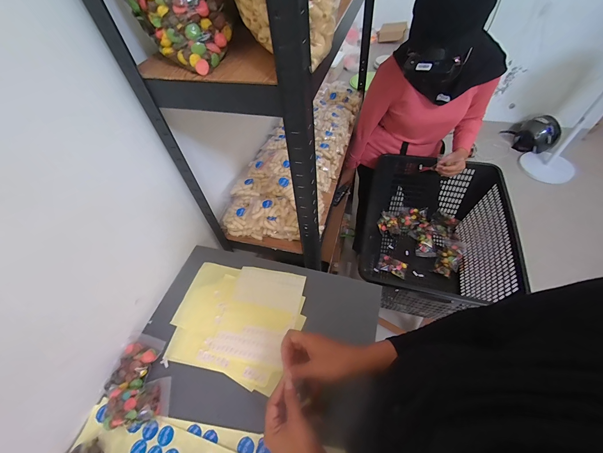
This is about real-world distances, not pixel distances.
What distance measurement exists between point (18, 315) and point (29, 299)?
2.7 cm

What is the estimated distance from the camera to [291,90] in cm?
37.8

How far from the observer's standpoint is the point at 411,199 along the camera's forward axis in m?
1.091

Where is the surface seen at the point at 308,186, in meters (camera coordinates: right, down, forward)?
(0.013, -0.077, 0.522)

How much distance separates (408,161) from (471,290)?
1.603 ft

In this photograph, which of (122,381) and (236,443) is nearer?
(236,443)

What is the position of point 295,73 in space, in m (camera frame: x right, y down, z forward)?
(-0.008, -0.205, 0.362)

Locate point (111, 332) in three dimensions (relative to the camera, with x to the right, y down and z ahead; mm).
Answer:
(-390, 218, 553)

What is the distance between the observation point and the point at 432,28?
1.842ft

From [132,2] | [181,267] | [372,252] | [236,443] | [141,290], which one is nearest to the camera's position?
[132,2]

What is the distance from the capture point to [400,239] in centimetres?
109.5

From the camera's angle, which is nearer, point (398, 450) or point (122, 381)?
point (398, 450)

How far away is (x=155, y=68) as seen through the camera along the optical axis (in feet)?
1.404

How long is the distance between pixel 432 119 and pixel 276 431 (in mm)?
895

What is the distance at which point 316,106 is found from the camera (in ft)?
3.333

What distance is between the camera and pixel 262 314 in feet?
1.925

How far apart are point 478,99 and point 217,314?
954mm

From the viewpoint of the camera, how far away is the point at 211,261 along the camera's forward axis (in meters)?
0.687

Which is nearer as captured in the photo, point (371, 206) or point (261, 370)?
point (261, 370)

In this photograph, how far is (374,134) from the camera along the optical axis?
3.245 ft

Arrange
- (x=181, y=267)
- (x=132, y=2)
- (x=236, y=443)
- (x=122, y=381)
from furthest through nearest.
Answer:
(x=181, y=267) > (x=122, y=381) > (x=236, y=443) > (x=132, y=2)

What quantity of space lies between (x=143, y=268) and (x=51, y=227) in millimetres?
176

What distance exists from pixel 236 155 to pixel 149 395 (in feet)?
2.175
